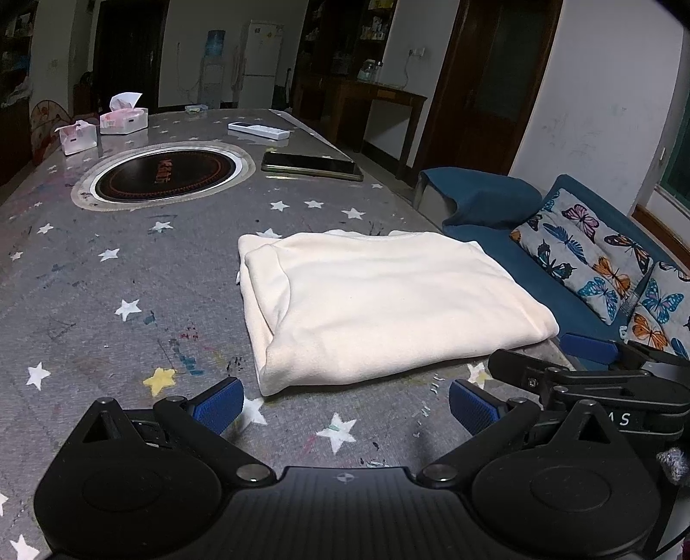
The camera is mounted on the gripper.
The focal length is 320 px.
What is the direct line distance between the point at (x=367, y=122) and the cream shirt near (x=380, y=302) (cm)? 317.5 cm
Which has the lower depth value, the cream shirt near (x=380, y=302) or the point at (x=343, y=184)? The cream shirt near (x=380, y=302)
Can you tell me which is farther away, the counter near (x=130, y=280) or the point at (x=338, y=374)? The counter near (x=130, y=280)
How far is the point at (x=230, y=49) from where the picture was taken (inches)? 125.8 in
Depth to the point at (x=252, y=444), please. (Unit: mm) 161 mm
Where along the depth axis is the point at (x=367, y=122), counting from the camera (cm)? 284.2 cm
